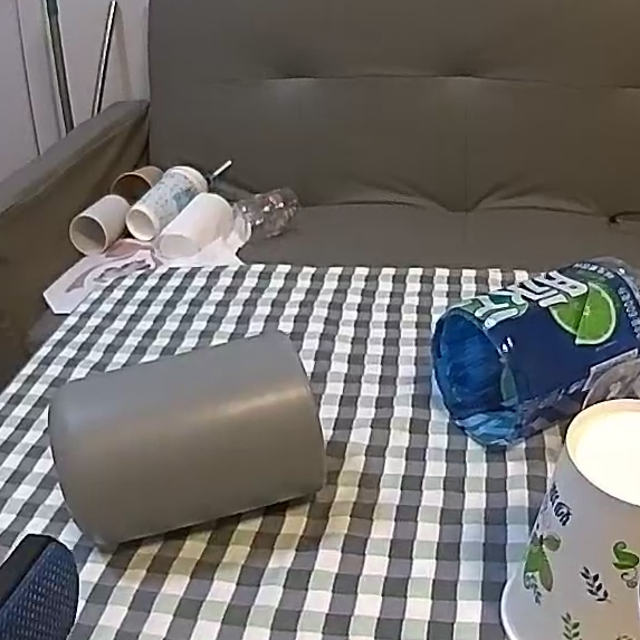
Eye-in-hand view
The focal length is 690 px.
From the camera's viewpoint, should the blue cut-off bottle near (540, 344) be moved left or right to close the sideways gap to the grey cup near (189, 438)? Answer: Left
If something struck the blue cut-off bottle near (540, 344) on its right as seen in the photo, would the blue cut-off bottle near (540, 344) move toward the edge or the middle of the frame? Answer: The middle
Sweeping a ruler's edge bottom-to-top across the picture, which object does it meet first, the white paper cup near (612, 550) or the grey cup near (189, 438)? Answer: The white paper cup
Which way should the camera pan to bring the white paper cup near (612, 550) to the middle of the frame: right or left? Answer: Right
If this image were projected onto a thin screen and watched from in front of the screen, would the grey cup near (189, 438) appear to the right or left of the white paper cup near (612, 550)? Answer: Left
